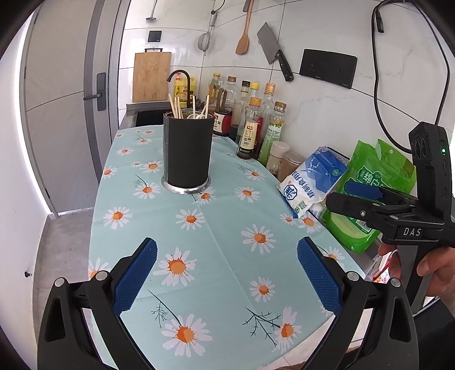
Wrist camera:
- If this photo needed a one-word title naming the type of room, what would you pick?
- Kitchen
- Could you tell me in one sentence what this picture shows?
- A gripper with dark pads is held over a surface with a pale blue daisy-patterned covering, with a black container of utensils, a group of bottles and some bags on it, and more utensils hanging on the wall behind.
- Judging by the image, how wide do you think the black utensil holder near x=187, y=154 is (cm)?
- 9.9 centimeters or so.
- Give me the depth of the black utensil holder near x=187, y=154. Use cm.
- 33.4 centimeters, roughly.
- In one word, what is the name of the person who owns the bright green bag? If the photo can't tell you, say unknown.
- Unknown
